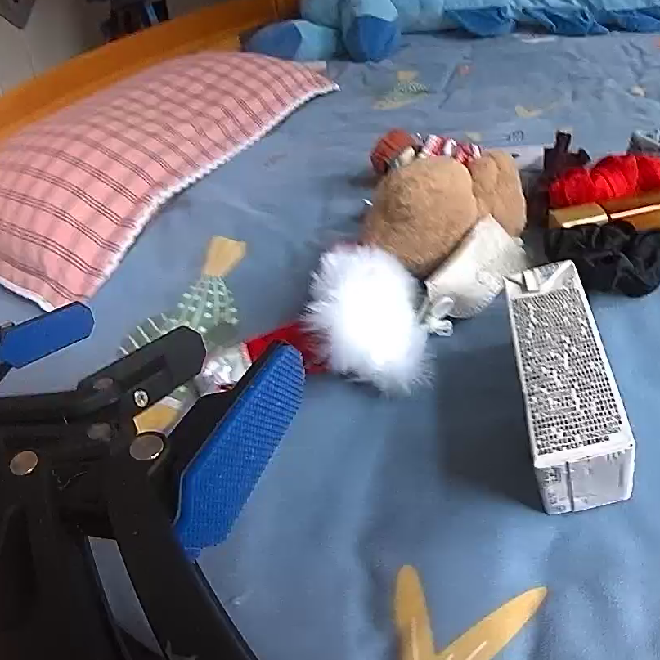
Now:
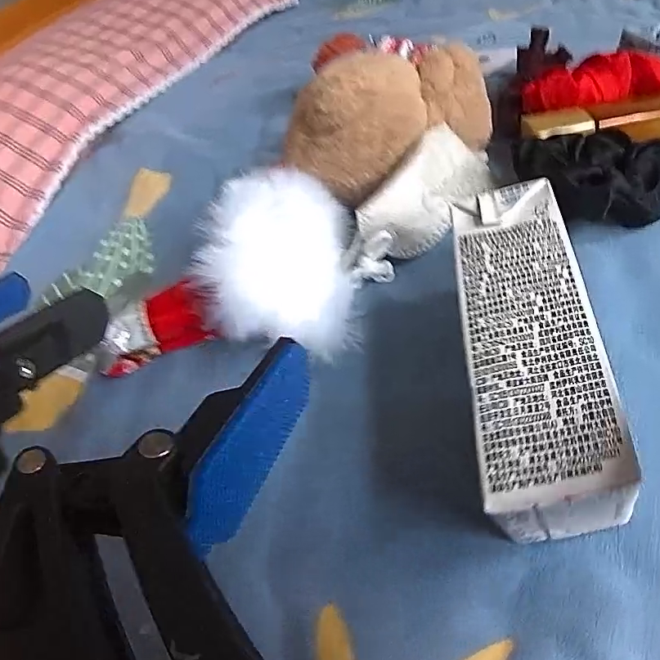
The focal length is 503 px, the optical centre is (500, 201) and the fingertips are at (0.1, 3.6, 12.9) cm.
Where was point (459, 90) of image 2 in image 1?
[501, 188]
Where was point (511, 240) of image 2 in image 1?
[548, 301]
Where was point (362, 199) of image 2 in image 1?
[429, 273]
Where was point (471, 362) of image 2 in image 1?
[523, 378]
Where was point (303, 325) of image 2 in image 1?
[388, 364]
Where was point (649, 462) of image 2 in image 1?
[644, 458]
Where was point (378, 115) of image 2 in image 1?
[442, 209]
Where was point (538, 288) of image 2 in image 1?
[567, 332]
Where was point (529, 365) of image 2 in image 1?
[562, 379]
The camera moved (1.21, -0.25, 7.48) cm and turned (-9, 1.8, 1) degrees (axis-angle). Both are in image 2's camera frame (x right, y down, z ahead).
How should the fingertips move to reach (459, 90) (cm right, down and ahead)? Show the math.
Match in image 1: (501, 188)
Lens distortion: too large to triangulate
Depth by eye ≈ 26.9 cm
Right of the camera ≈ -2.2 cm
Down from the camera ≈ -6.1 cm
Offset = (right, down, depth) - fingertips = (-2.2, -6.1, 26.9) - (0.1, 3.6, 12.9) = (-2.3, -9.7, 14.0) cm
Would closing now pinch that exact spot? no
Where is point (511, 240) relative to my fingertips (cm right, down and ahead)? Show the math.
Match in image 1: (548, 301)
Lens distortion: too large to triangulate
Depth by eye ≈ 16.0 cm
Right of the camera = (x - centre x) · depth / focal length = (511 - 500) · 16.0 / 503 = 0.3 cm
Down from the camera = (y - centre y) · depth / focal length = (240 - 201) · 16.0 / 503 = 1.2 cm
Offset = (right, down, depth) - fingertips = (0.3, 1.2, 16.0) - (0.1, 3.6, 12.9) = (0.2, -2.4, 3.1) cm
Would closing now pinch that exact spot? no
